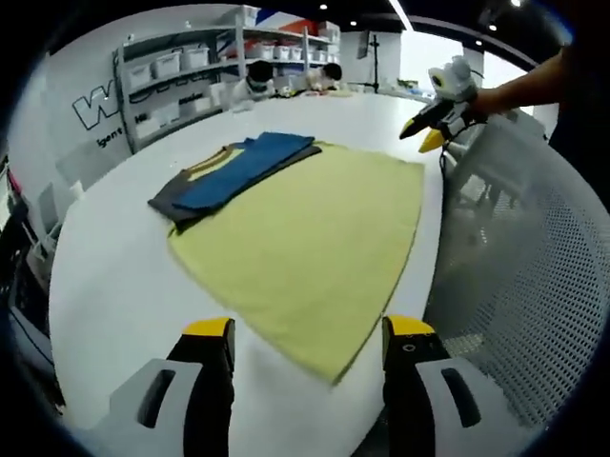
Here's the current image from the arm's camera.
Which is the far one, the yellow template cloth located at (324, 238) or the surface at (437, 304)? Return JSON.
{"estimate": "yellow template cloth located at (324, 238)"}
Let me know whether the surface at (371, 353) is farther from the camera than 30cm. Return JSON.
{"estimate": false}
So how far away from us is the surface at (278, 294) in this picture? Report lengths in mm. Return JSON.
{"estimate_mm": 162}
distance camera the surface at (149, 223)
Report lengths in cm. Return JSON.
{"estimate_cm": 24.5}
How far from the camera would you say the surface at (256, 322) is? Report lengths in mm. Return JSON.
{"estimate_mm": 144}
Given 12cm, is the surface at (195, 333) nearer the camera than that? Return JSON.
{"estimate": true}
